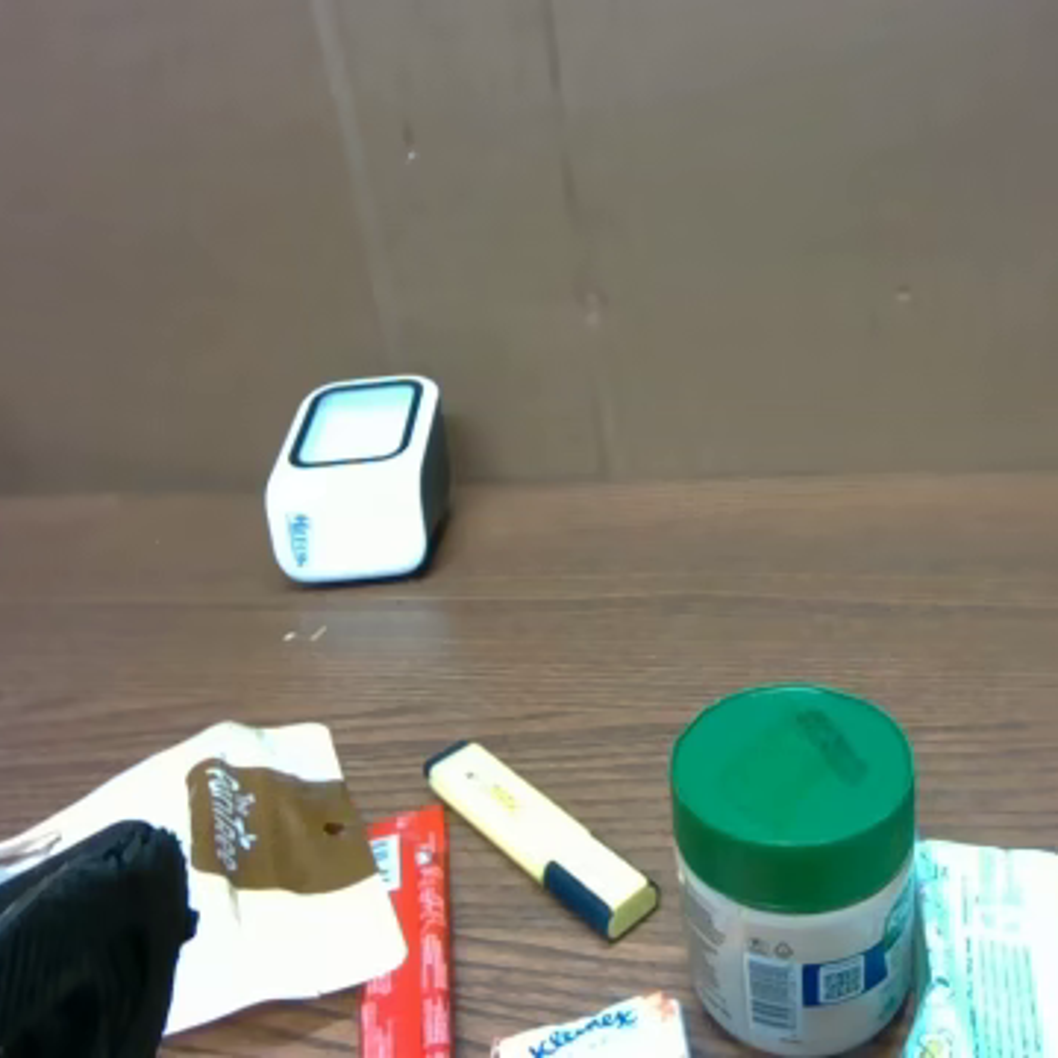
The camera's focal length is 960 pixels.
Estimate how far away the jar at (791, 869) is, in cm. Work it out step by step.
Physical size ≈ 5.8 cm
Endpoints: (680, 869), (909, 869)
Size in the image = 909 − 680 = 229 px
Depth = focal length × physical size / size in the image = 960 × 5.8 / 229 = 24.3 cm
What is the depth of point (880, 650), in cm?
44.1
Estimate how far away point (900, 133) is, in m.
0.530
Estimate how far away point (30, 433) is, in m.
0.744
